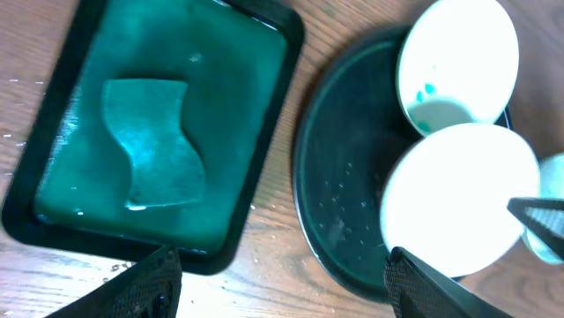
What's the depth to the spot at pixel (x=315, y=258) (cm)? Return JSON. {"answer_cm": 35.1}
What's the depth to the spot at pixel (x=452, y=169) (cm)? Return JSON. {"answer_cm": 32.9}
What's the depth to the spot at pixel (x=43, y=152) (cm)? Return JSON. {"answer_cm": 23.8}
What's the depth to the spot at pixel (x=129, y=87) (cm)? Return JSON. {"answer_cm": 25.0}
